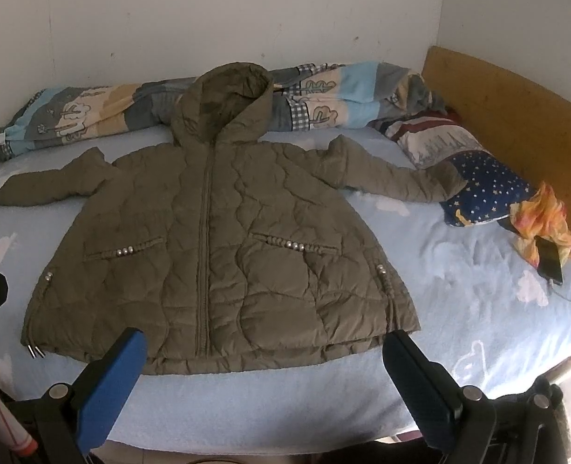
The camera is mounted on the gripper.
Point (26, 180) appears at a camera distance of 54.0cm.
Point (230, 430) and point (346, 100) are 93.3cm apart.
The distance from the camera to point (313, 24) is 106.8cm.
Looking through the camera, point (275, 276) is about 36.9cm away.
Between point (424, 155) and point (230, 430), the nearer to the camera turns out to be point (230, 430).
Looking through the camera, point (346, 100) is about 86.6cm away.
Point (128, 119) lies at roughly 79.9cm from the camera.
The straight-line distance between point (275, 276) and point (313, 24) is 124.5cm.
